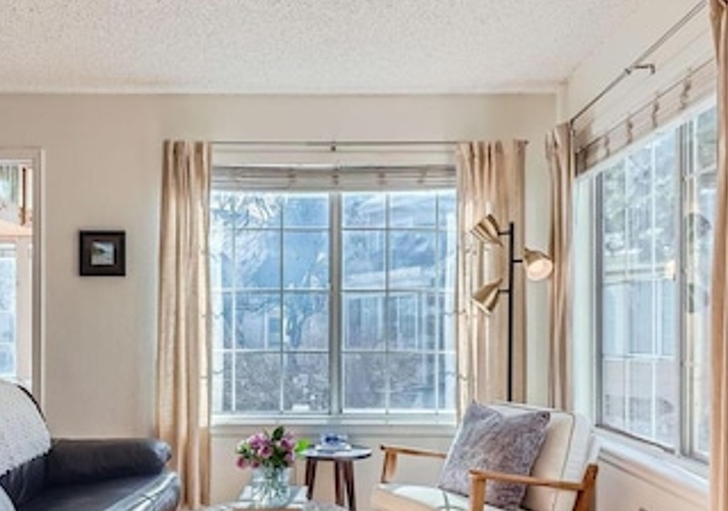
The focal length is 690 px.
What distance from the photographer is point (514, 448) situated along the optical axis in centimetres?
304

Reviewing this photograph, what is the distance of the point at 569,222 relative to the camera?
150 inches

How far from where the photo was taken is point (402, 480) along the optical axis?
400 cm

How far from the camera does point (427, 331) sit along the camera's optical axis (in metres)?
4.21

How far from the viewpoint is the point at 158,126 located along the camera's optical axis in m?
4.20

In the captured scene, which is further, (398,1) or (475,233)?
(475,233)

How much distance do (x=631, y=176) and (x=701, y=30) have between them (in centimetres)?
84

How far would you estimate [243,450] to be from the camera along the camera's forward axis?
108 inches

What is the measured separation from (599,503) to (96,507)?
2.37 m

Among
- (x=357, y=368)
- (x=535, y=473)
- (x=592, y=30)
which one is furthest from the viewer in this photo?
(x=357, y=368)

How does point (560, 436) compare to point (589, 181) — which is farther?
point (589, 181)

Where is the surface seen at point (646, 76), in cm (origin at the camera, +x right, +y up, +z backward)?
(121, 75, -318)

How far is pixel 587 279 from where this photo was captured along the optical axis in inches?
152

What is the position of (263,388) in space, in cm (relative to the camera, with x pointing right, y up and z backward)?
(-61, -82, -413)

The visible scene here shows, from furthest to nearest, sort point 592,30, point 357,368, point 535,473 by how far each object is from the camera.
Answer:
1. point 357,368
2. point 592,30
3. point 535,473

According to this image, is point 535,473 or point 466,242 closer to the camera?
point 535,473

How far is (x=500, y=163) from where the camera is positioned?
163 inches

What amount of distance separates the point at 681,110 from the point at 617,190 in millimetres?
827

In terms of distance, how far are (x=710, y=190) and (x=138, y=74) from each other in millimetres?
2938

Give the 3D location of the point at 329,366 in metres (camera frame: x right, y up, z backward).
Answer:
(-0.21, -0.68, -4.15)

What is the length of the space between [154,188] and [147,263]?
45cm

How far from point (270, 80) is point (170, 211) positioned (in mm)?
934

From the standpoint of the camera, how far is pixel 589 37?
3.60m
